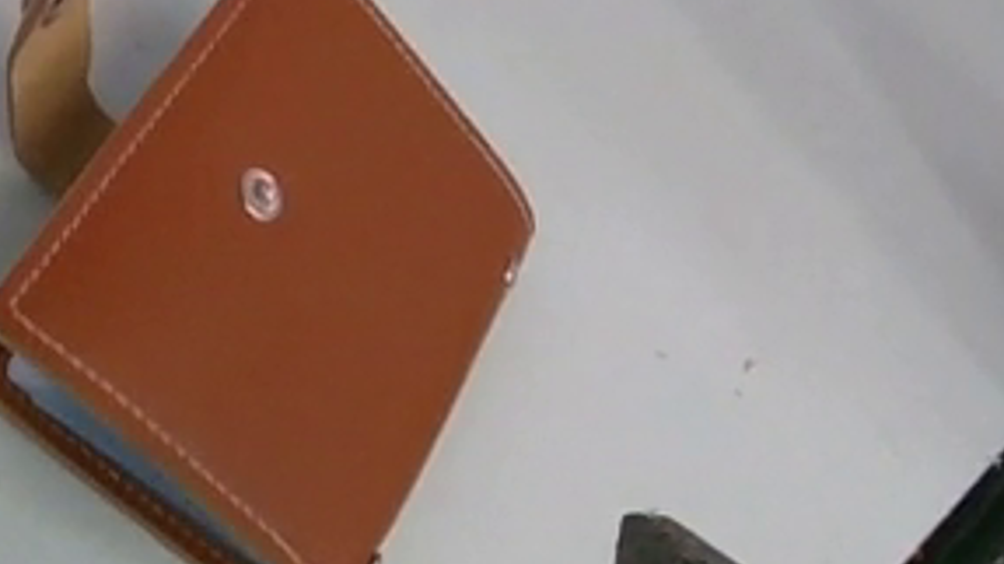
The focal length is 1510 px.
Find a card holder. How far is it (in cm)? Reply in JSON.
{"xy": [243, 303], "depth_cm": 24.4}
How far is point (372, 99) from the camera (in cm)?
27.4
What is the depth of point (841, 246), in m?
0.370
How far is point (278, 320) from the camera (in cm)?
24.8
